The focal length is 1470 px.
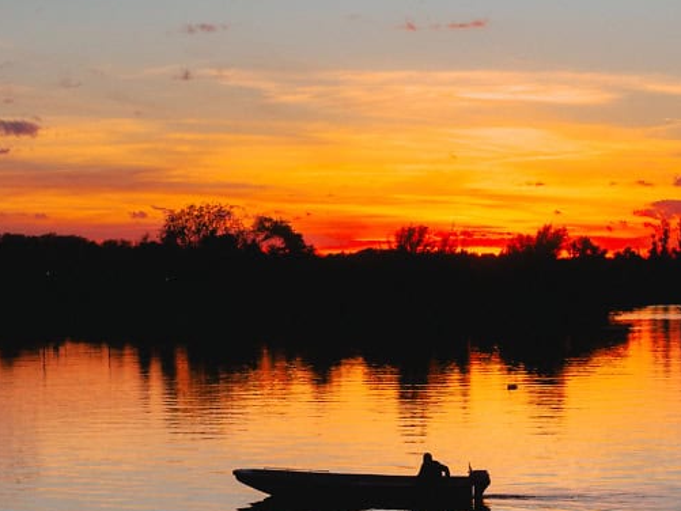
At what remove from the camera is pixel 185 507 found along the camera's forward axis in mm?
70327

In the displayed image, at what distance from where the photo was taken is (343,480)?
69.2 metres

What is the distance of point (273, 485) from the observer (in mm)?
68908

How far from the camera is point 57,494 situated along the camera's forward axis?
249 ft

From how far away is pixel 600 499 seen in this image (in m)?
72.8

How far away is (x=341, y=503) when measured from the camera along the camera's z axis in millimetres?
69198
